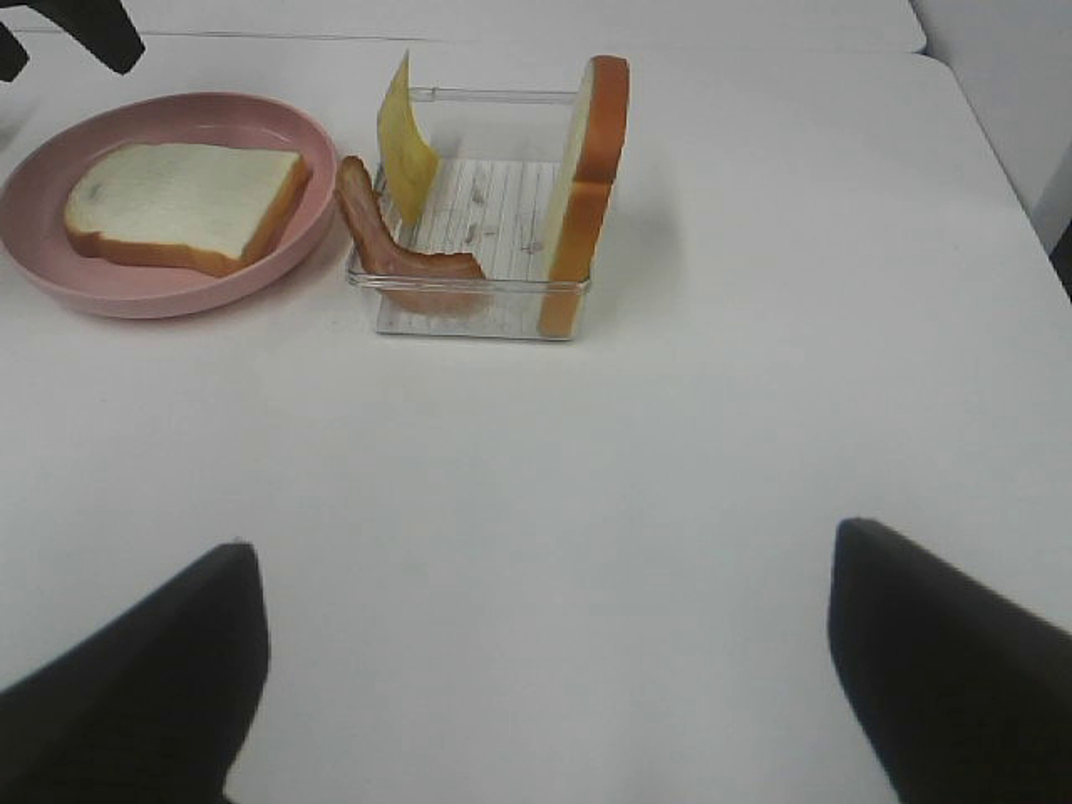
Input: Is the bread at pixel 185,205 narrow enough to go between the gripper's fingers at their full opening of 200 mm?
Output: Yes.
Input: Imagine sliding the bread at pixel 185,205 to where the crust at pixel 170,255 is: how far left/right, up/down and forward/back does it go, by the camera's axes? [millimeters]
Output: 3 to the left, 33 down and 15 back
